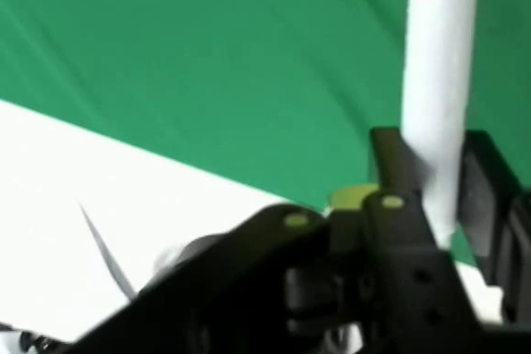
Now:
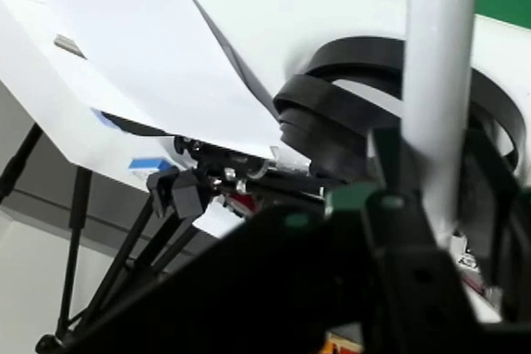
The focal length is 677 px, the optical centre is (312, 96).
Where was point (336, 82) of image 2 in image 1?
hidden
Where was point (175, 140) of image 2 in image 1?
[22, 336]
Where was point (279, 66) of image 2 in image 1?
[148, 263]
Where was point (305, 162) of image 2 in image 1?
out of view
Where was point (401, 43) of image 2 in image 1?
hidden
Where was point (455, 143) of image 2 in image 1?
on the gripper
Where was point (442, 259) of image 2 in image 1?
on the gripper
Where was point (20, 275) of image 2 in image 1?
out of view
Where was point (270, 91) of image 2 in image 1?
[134, 284]
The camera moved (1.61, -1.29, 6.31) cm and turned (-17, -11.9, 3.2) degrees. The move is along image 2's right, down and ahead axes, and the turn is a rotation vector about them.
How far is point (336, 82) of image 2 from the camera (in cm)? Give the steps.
Match in image 1: hidden, so can't triangulate
Depth ~ 55.8 cm
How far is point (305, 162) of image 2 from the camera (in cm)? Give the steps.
Match in image 1: out of view, so can't triangulate
Depth ~ 78.2 cm
